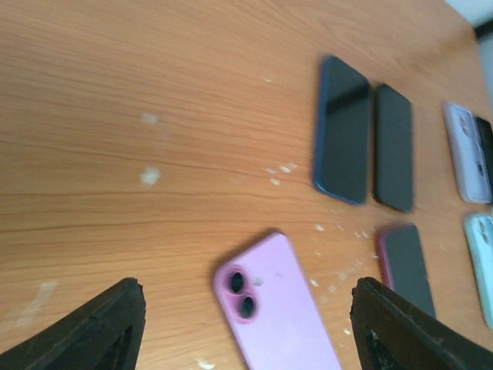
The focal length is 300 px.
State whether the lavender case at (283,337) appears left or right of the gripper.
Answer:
Relative to my fingers, the lavender case at (283,337) is on my right.
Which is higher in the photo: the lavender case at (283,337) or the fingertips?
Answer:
The fingertips are higher in the photo.
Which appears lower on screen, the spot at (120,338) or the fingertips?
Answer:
In the frame, the spot at (120,338) appears lower than the fingertips.
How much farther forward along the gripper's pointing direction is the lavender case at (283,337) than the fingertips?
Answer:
For the fingertips to be even with the lavender case at (283,337), the arm must advance 7.8 cm.
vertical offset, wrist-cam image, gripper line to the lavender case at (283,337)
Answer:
In the gripper frame, the vertical correction needed to align with the lavender case at (283,337) is 11.7 cm down.
